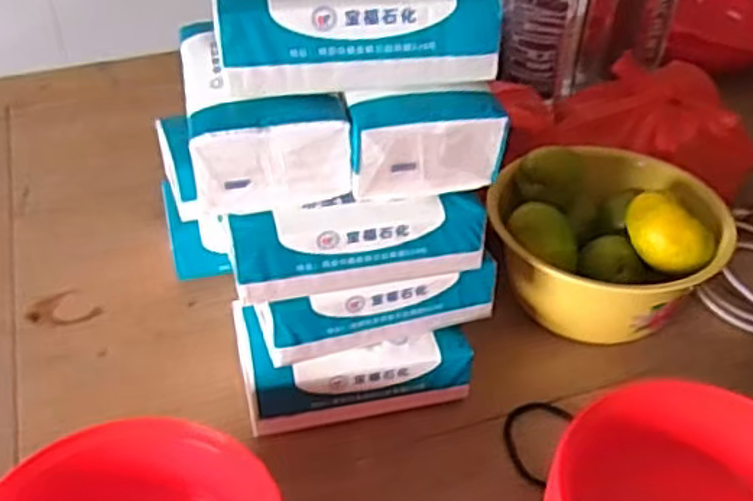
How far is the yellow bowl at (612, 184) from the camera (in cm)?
66.3
